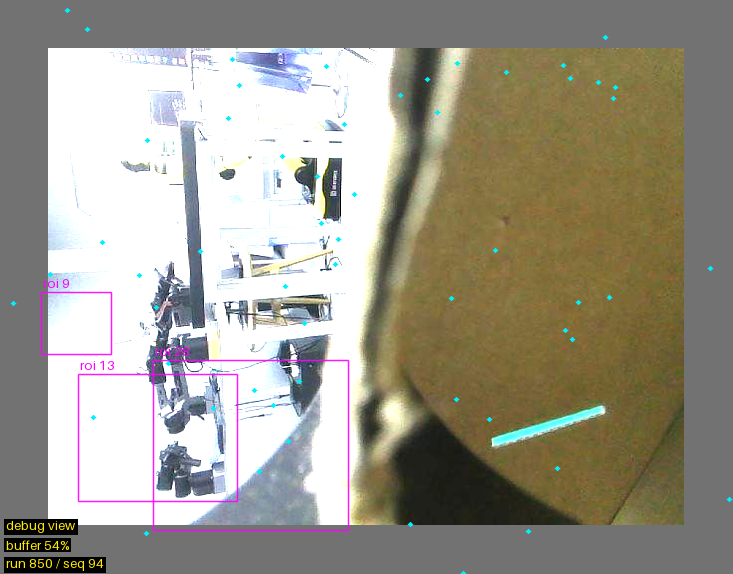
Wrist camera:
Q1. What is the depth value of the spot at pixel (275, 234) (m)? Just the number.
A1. 3.5

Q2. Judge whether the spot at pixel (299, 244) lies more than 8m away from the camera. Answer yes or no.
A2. no

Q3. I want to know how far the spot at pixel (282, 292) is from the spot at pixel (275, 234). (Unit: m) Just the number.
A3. 1.5

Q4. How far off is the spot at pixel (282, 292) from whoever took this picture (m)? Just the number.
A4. 2.1

